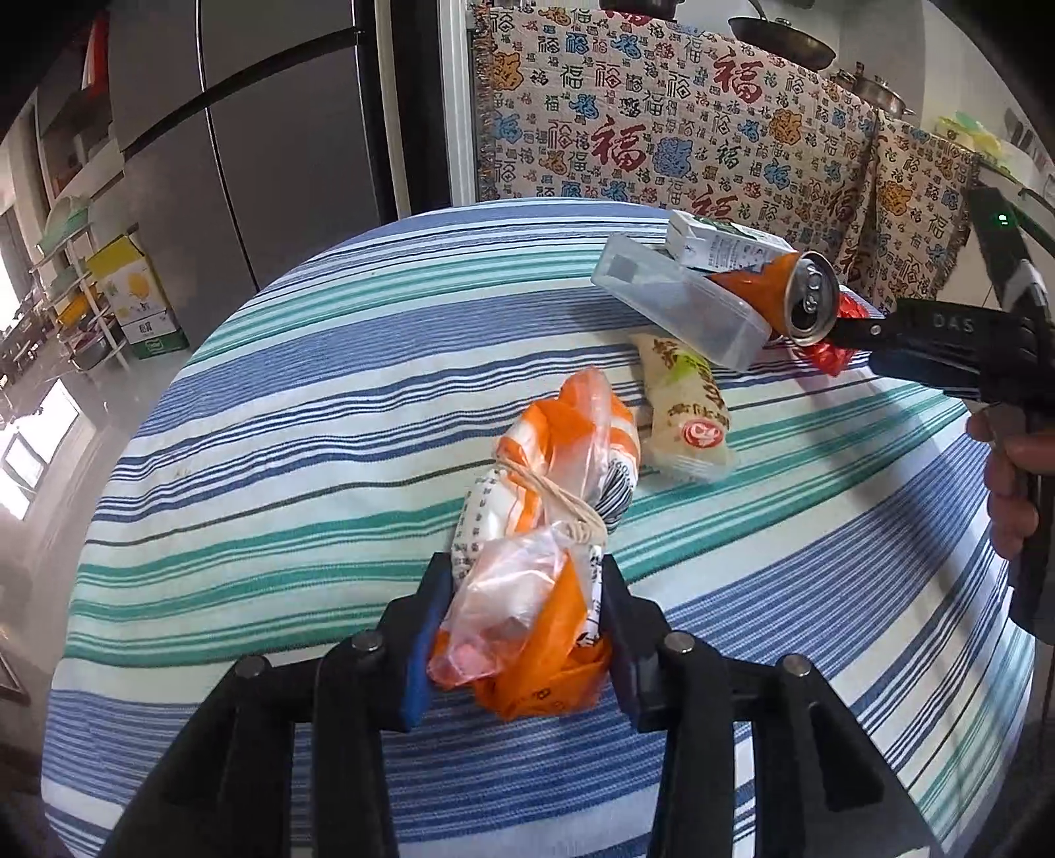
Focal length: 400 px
Moving the snack packet at (686, 445) the greatest distance sideways to touch a side border, which border, left or right, would it touch?
Answer:
left
Moving straight at a fixed speed, which of the snack wrapper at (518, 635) or the snack packet at (686, 445) would take the camera fewer seconds to touch?
Answer:
the snack wrapper
Which of the snack wrapper or the snack packet at (686, 445) would come nearer the other if slid rightward in the camera's view?
Answer:
the snack wrapper
